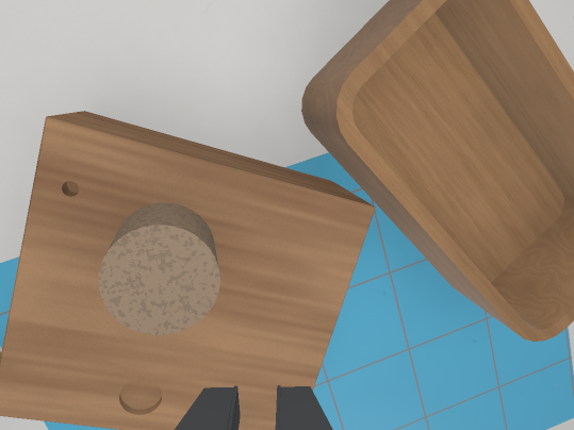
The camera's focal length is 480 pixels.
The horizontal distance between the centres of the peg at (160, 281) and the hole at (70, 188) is 3 centimetres.
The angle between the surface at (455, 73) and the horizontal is 0 degrees.
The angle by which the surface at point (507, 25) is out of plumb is 0 degrees.
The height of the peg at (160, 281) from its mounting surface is 3 centimetres.
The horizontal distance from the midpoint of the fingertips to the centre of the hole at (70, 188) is 7 centimetres.
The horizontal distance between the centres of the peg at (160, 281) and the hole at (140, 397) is 6 centimetres.
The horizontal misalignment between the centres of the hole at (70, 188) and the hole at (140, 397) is 8 centimetres.
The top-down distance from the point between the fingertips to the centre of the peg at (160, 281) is 3 centimetres.
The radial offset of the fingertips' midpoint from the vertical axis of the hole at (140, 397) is 5 centimetres.
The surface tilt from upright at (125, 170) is 90 degrees.
